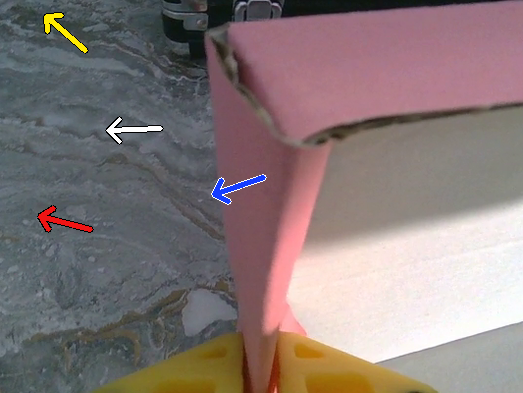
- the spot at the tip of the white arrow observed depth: 8.0 inches
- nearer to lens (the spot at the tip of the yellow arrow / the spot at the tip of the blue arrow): the spot at the tip of the blue arrow
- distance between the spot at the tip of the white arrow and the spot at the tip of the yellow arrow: 4.6 inches
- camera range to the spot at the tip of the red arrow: 6.7 inches
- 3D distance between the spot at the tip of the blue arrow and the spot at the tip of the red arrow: 3.1 inches
